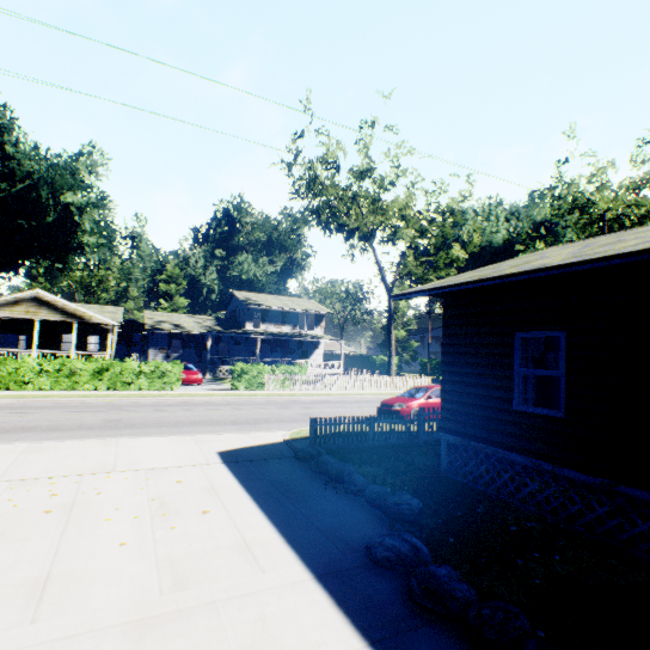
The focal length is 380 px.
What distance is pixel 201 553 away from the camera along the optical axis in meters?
5.35

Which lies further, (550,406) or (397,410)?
(397,410)

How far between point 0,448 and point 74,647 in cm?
868

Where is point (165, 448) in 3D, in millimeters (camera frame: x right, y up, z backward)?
(-4458, -3463, -10497)

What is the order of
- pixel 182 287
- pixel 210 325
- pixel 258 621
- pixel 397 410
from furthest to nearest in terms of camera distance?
pixel 182 287
pixel 210 325
pixel 397 410
pixel 258 621

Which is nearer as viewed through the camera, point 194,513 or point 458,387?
point 194,513

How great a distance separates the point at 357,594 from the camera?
4.64 metres

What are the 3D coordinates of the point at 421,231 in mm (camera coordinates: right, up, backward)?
(8623, 8394, -34821)

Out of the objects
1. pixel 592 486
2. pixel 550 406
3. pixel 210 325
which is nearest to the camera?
pixel 592 486

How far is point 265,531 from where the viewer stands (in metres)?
6.14

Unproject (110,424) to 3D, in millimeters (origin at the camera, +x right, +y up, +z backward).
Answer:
(-7680, -3585, -13430)

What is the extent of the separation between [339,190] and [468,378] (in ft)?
101

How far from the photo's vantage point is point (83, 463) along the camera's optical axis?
29.4 feet

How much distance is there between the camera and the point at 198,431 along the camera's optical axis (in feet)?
42.5

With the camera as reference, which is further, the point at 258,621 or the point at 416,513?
the point at 416,513

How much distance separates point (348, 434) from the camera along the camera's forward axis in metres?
11.6

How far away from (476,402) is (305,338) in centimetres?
3363

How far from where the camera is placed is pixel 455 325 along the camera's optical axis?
31.2 feet

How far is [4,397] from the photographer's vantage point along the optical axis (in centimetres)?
1781

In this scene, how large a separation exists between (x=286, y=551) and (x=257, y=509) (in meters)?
1.56

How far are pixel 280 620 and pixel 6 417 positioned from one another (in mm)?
14794

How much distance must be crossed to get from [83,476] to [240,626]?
6083 mm

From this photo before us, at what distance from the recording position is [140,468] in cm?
883
